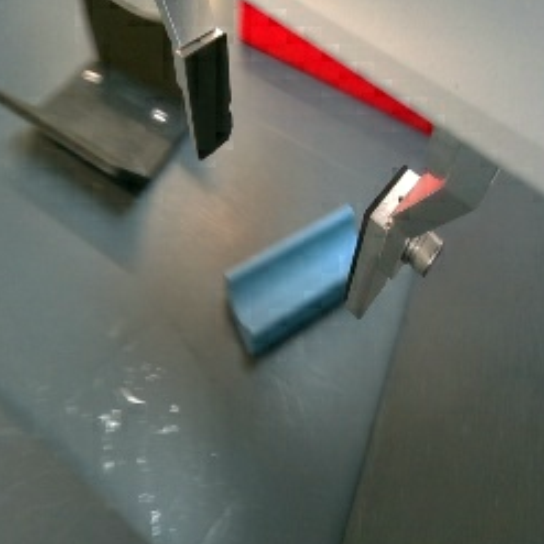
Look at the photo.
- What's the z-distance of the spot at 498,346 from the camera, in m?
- approx. 0.177 m
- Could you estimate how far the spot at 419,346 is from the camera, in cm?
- approx. 21.1 cm
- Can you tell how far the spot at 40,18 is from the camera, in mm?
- approx. 355 mm
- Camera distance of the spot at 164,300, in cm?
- approx. 22.9 cm
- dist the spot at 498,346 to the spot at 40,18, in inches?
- approx. 18.2 in
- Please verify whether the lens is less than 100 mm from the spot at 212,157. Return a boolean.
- false
